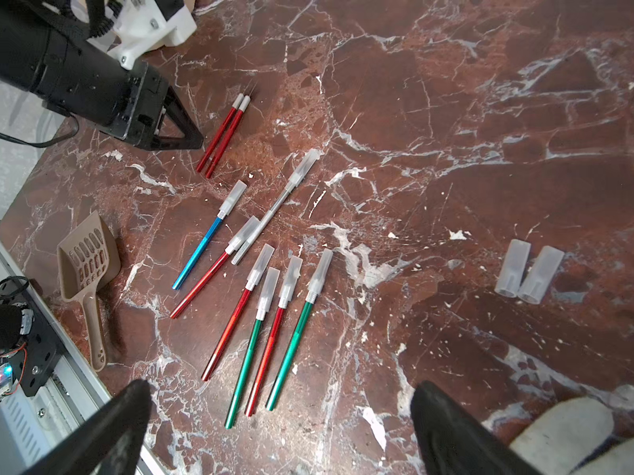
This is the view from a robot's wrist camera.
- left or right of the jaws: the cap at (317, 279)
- Right.
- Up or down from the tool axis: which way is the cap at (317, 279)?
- Down.
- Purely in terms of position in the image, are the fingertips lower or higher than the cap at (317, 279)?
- Lower.
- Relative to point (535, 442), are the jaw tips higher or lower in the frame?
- Higher.
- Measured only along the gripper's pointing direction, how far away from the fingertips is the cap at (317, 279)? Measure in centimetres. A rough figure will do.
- About 14 cm.
